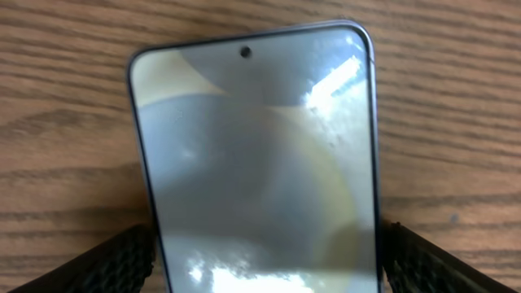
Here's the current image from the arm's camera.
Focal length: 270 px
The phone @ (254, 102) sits 0.05 m from the gripper's fingertips.
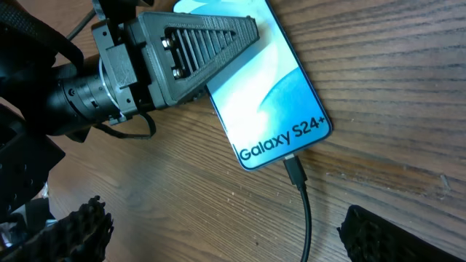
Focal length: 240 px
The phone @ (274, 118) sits 0.11 m from the gripper's fingertips.
